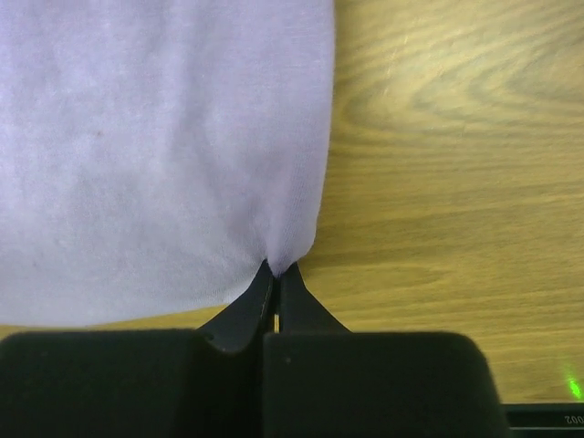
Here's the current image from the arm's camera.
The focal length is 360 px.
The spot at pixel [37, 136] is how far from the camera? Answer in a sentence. The depth is 12.1cm.
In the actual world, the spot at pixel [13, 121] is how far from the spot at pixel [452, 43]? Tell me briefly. About 13.8cm apart.
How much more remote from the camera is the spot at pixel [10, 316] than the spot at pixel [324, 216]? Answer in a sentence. That's about 5.3cm.
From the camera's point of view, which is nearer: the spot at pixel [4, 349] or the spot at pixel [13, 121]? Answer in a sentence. The spot at pixel [4, 349] is nearer the lens.
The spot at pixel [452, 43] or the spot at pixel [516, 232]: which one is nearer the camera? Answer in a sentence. That would be the spot at pixel [452, 43].
